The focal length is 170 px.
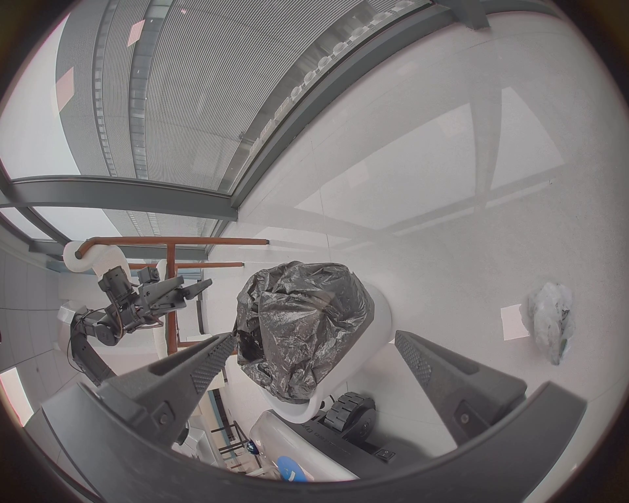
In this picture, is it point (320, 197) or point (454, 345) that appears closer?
point (454, 345)

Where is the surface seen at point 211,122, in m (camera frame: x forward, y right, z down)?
(0.540, -0.437, -0.549)

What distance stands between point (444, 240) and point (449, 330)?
0.157 m

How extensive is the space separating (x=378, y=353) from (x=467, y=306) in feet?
0.690

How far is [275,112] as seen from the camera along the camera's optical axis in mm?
566

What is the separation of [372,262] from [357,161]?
24.1 centimetres

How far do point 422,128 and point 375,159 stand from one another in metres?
0.119

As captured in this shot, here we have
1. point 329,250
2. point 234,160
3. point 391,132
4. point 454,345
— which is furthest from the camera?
point 234,160

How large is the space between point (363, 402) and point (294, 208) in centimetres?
58.6

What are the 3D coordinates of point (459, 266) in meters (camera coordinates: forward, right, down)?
(0.228, 0.240, 0.024)

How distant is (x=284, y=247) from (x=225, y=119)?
0.601 metres

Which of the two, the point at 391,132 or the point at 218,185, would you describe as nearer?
the point at 391,132

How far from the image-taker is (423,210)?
26.9cm

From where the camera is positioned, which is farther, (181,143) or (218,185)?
(218,185)

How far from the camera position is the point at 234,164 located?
32.62 inches

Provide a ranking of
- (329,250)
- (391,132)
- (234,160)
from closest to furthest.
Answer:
(391,132)
(329,250)
(234,160)

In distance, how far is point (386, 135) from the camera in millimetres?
312

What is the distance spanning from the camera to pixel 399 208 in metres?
0.304

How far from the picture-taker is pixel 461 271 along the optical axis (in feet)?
0.738

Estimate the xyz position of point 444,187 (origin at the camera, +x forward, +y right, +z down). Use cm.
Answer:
(23.7, 22.4, -11.2)

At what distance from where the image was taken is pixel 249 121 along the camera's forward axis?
58.8 centimetres

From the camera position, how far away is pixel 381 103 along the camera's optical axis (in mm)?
308

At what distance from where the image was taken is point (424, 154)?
25.7cm
